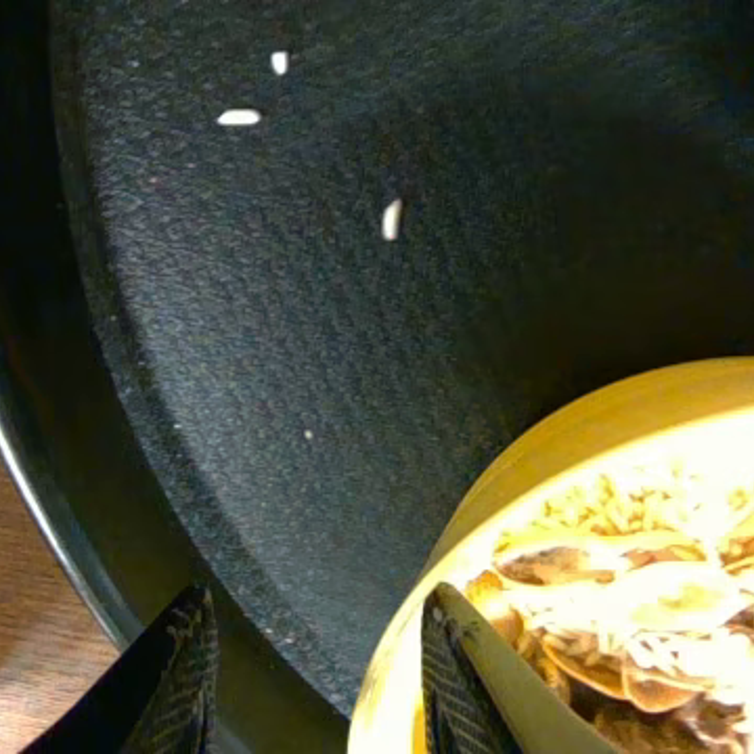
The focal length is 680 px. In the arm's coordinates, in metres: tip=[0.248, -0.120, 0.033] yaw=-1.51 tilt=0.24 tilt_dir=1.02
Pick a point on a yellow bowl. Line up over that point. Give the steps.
Yellow bowl: pixel (612, 430)
Spot straight below the gripper: (359, 487)
Gap right in the image ≈ 0.040 m
Gap up in the image ≈ 0.026 m
Image right, in the arm's axes = (cos(yaw), sin(yaw)) = (cos(-1.51), sin(-1.51)) = (0.061, -0.998)
Image up, in the arm's axes = (-sin(yaw), cos(yaw)) = (0.998, 0.061)
Move = gap right · image right + gap up · image up = 0.040 · (0.061, -0.998) + 0.026 · (0.998, 0.061) = (0.028, -0.038) m
Goal = tip + move = (0.248, -0.120) + (0.028, -0.038) = (0.276, -0.158) m
Distance to move = √(0.028² + (-0.038)²) = 0.047 m
Lined up before the move (within 0.02 m)? 0.047 ≥ 0.02, so no
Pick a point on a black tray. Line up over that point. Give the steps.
Black tray: pixel (260, 375)
Spot straight below the gripper: (359, 487)
Gap right in the image ≈ -0.019 m
Gap up in the image ≈ 0.021 m
Image right, in the arm's axes = (cos(yaw), sin(yaw)) = (cos(-1.51), sin(-1.51)) = (0.061, -0.998)
Image up, in the arm's axes = (-sin(yaw), cos(yaw)) = (0.998, 0.061)
Move = gap right · image right + gap up · image up = -0.019 · (0.061, -0.998) + 0.021 · (0.998, 0.061) = (0.020, 0.020) m
Goal = tip + move = (0.248, -0.120) + (0.020, 0.020) = (0.268, -0.100) m
Distance to move = √(0.020² + 0.020²) = 0.028 m
Lined up before the move (within 0.02 m)? 0.028 ≥ 0.02, so no
